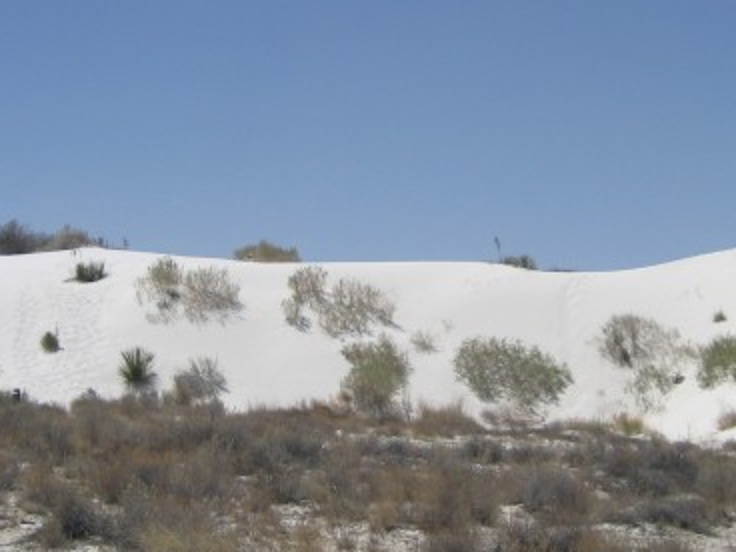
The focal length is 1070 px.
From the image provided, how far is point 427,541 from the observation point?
33.5 ft

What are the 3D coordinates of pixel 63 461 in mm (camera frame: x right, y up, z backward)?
(-4156, -2548, -15084)

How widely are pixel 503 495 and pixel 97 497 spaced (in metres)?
4.80

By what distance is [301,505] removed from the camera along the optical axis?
12.9 meters

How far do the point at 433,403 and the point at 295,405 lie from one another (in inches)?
178

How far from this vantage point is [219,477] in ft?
44.6

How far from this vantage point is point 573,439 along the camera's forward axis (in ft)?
68.3

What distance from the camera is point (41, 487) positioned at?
494 inches

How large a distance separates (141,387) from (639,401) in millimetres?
14818

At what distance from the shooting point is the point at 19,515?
11836 mm

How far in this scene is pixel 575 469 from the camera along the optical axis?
53.0 ft

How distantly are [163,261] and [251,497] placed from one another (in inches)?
1002

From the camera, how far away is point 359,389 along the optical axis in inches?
1223

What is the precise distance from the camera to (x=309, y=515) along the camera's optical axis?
1218 cm

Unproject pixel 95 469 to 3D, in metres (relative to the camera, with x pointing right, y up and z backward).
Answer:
(-3.43, -2.45, -13.87)

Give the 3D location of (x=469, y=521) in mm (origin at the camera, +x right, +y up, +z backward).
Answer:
(1111, -2680, -11640)

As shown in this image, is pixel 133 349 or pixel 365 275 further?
pixel 365 275

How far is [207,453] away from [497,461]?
4.66 m

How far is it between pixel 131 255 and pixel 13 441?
78.9ft
